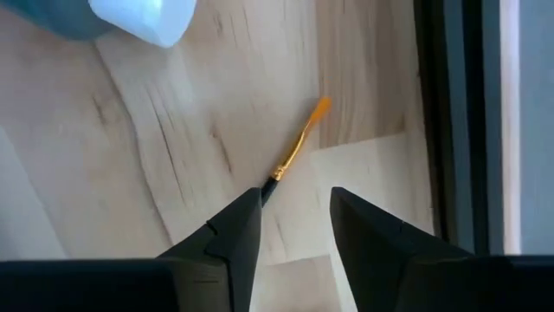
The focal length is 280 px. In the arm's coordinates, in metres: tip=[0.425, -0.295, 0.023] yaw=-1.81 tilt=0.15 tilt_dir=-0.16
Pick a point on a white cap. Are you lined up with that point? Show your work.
White cap: pixel (154, 20)
Where the gripper would land: (299, 182)
Error right in the picture ≈ -0.047 m
Error up in the picture ≈ 0.063 m
Picture right, in the arm's axes = (cos(yaw), sin(yaw)) = (cos(-1.81), sin(-1.81)) = (-0.237, -0.972)
Picture up, in the arm's axes = (-sin(yaw), cos(yaw)) = (0.972, -0.237)
Move = error right · picture right + error up · picture up = -0.047 · (-0.237, -0.972) + 0.063 · (0.972, -0.237) = (0.072, 0.031) m
New position = tip + move = (0.425, -0.295) + (0.072, 0.031) = (0.497, -0.264) m
Length of the move = √(0.072² + 0.031²) = 0.078 m
Lined up (within 0.02 m)? 0.078 ≥ 0.02, so no
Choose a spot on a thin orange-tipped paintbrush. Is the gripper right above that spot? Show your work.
Thin orange-tipped paintbrush: pixel (324, 105)
Where the gripper would land: (299, 182)
Error right in the picture ≈ 0.010 m
Error up in the picture ≈ 0.035 m
Picture right, in the arm's axes = (cos(yaw), sin(yaw)) = (cos(-1.81), sin(-1.81)) = (-0.237, -0.972)
Picture up, in the arm's axes = (-sin(yaw), cos(yaw)) = (0.972, -0.237)
Move = error right · picture right + error up · picture up = 0.010 · (-0.237, -0.972) + 0.035 · (0.972, -0.237) = (0.032, -0.018) m
New position = tip + move = (0.425, -0.295) + (0.032, -0.018) = (0.457, -0.313) m
Length of the move = √(0.032² + (-0.018)²) = 0.037 m
Lined up (within 0.02 m)? 0.037 ≥ 0.02, so no
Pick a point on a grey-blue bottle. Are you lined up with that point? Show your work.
Grey-blue bottle: pixel (66, 16)
Where the gripper would land: (299, 182)
Error right in the picture ≈ -0.074 m
Error up in the picture ≈ 0.064 m
Picture right, in the arm's axes = (cos(yaw), sin(yaw)) = (cos(-1.81), sin(-1.81)) = (-0.237, -0.972)
Picture up, in the arm's axes = (-sin(yaw), cos(yaw)) = (0.972, -0.237)
Move = error right · picture right + error up · picture up = -0.074 · (-0.237, -0.972) + 0.064 · (0.972, -0.237) = (0.080, 0.057) m
New position = tip + move = (0.425, -0.295) + (0.080, 0.057) = (0.505, -0.238) m
Length of the move = √(0.080² + 0.057²) = 0.098 m
Lined up (within 0.02 m)? 0.098 ≥ 0.02, so no
